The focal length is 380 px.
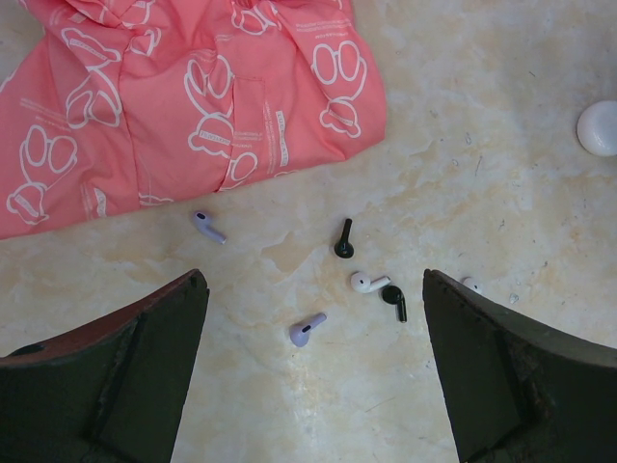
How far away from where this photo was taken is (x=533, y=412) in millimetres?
74

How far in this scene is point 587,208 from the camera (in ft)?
1.119

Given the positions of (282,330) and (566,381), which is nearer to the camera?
(566,381)

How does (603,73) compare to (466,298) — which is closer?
(466,298)

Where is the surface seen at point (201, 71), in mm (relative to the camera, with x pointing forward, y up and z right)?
(231, 99, -69)

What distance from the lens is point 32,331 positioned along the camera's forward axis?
28.1 cm

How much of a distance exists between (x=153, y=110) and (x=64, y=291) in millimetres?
167

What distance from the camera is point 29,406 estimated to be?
58 mm

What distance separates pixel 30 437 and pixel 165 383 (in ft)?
0.159

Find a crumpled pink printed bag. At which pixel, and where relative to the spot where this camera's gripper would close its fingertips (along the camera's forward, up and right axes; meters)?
(174,96), offset (0.068, 0.098, -0.081)

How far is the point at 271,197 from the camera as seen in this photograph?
308mm

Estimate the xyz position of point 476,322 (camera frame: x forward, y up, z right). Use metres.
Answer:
(0.099, -0.024, 0.043)

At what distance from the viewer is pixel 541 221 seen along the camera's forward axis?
335 mm

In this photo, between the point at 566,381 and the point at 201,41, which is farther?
the point at 201,41

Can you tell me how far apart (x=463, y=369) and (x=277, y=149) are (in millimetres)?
194

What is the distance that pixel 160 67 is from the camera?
221 millimetres

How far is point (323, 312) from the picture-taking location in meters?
0.307

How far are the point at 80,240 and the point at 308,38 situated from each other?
226 millimetres
